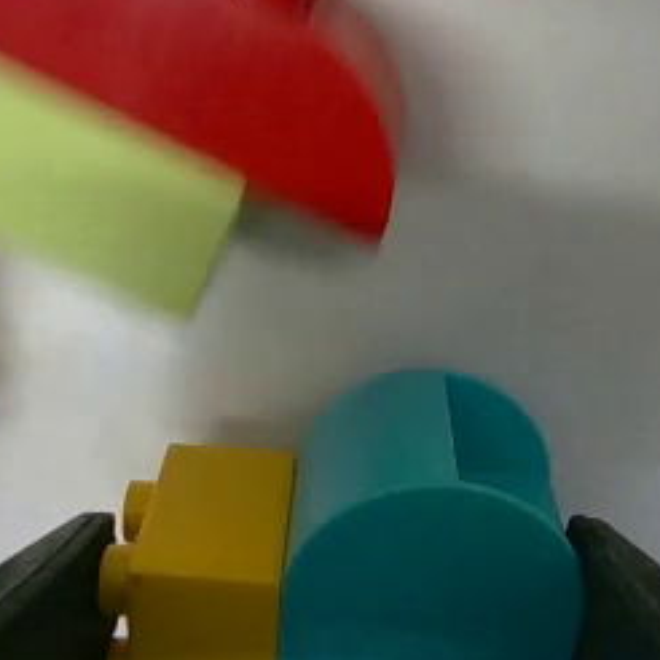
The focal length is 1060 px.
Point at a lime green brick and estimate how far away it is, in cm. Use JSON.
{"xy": [63, 181], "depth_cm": 11.9}
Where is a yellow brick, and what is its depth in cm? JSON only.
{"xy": [191, 583], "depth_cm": 13.1}
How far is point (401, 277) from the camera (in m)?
0.154
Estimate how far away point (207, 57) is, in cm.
11.2
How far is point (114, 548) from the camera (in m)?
0.138
